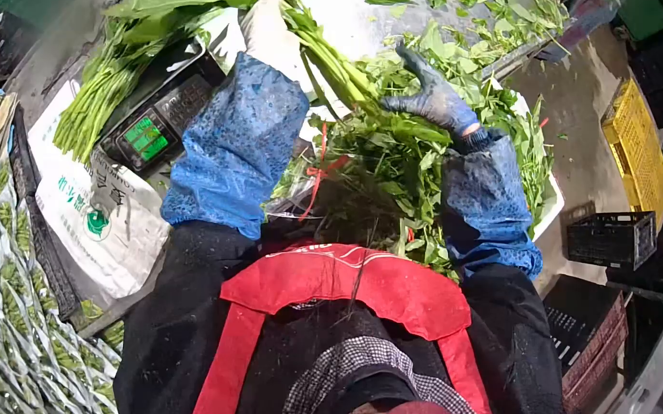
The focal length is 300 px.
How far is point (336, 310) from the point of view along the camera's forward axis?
0.836 feet

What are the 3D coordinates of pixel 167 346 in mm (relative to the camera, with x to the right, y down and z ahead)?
(-105, 93, 157)

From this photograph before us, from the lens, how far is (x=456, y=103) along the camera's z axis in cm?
33.2

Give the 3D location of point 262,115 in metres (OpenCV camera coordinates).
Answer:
(-0.069, -0.095, 0.288)

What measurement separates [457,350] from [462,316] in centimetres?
3.0

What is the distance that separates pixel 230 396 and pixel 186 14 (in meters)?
0.364

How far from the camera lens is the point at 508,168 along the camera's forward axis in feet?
1.044

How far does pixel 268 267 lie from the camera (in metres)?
0.279

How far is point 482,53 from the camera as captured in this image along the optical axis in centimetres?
64.4

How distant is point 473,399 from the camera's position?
0.567 feet

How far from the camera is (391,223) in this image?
63.9 cm

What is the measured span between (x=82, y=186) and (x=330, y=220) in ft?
2.219

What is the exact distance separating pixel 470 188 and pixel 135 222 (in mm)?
693

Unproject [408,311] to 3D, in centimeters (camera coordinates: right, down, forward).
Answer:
(7.0, 9.1, 24.5)

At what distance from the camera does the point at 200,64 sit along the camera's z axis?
52.4 centimetres

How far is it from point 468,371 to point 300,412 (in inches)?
5.38

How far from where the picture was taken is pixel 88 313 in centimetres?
58.7
